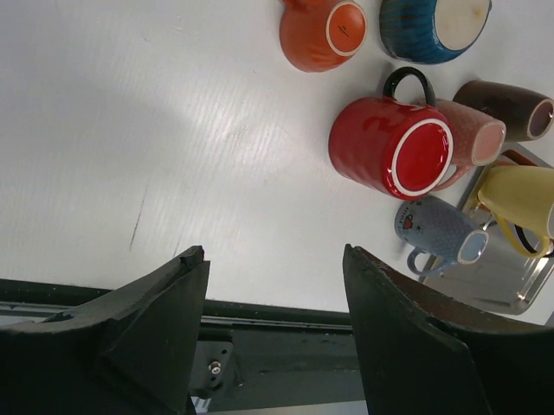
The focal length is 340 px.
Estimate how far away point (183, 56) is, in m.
0.264
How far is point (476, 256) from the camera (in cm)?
38.4
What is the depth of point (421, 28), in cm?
28.1
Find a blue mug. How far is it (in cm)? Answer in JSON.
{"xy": [429, 32], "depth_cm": 28.0}
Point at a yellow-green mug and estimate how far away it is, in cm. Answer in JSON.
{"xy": [516, 194], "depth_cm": 42.1}
